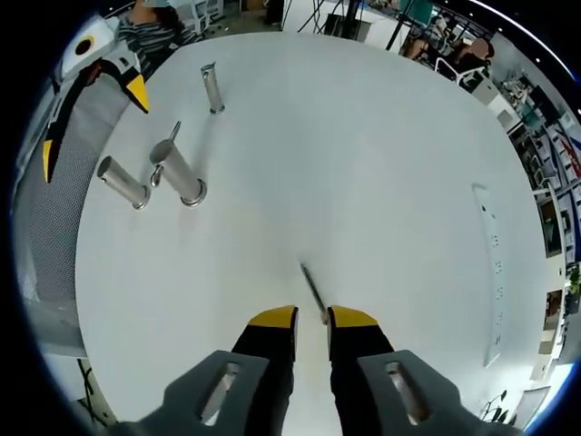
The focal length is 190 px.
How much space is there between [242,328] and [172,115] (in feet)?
0.833

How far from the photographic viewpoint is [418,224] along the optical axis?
169 millimetres

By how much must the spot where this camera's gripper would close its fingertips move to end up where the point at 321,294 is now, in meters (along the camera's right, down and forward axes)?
(0.010, -0.007, 0.014)

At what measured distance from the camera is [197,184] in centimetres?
13.8

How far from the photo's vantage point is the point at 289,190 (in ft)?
0.531

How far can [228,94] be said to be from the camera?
19.5 cm

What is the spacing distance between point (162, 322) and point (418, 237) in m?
0.248

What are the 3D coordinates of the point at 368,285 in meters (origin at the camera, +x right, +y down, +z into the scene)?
(0.053, 0.052, 0.145)

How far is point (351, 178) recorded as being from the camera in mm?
173

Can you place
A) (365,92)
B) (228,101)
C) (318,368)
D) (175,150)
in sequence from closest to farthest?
(175,150) → (318,368) → (228,101) → (365,92)

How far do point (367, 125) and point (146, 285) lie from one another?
11.22 inches

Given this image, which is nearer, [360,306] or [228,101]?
[360,306]

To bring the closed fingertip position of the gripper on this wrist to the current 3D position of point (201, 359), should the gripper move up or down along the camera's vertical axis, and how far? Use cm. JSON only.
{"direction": "down", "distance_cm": 4.9}

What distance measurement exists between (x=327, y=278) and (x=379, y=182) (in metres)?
0.105

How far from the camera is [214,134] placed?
17.2cm

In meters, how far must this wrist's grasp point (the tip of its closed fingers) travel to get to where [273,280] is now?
0.034

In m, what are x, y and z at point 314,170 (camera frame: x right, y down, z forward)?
(0.011, -0.048, 0.171)

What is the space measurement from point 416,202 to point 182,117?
0.288m

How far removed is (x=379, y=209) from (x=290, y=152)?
0.324ft

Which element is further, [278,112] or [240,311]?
[278,112]

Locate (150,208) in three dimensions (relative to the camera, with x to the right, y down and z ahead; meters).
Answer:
(-0.145, -0.013, 0.141)

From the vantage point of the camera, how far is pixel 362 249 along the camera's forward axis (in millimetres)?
154

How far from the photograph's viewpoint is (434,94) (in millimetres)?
281

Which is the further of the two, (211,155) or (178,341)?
(211,155)

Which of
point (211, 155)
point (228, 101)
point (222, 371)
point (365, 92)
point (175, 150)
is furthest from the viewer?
point (365, 92)

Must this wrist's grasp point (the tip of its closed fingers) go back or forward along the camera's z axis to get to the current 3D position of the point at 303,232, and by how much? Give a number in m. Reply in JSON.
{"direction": "forward", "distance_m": 0.027}

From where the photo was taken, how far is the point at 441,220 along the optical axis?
6.90 inches
